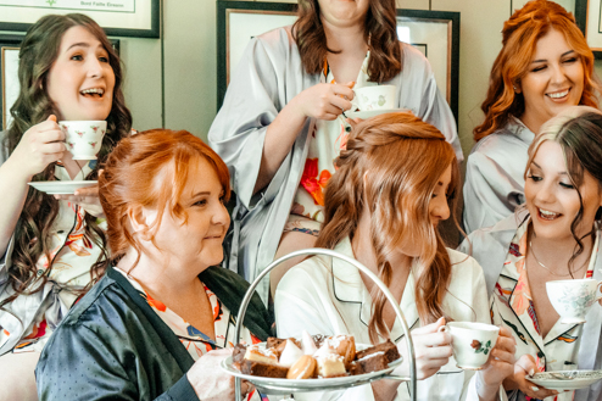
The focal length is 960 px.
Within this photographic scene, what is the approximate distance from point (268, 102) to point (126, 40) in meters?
0.53

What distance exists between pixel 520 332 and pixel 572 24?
1.04 m

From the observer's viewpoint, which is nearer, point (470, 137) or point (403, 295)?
point (403, 295)

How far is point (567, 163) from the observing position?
2174mm

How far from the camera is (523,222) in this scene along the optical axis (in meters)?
2.37

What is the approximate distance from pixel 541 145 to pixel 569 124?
85 mm

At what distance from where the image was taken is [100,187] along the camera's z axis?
6.37 ft

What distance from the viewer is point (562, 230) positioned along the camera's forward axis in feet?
7.39

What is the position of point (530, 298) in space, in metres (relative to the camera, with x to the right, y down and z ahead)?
(0.55, 0.23, 2.26)

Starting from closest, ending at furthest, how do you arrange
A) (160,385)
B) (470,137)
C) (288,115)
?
(160,385)
(288,115)
(470,137)

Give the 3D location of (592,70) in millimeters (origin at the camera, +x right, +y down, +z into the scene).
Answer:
(872, -391, 2841)

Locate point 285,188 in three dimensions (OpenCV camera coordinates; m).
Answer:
(-0.04, -0.03, 2.57)

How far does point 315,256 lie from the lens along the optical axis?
211 cm

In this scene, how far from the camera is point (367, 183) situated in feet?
6.66

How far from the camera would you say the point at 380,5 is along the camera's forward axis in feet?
8.68

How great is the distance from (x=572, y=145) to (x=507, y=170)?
591 mm

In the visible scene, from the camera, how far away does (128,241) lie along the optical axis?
1.90 meters

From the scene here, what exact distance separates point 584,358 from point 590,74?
958 millimetres

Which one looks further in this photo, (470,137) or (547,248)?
(470,137)

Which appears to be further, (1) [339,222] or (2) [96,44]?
(2) [96,44]

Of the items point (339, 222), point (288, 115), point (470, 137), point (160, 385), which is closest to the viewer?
point (160, 385)

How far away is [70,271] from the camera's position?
2419 mm

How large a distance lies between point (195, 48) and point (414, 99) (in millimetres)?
670
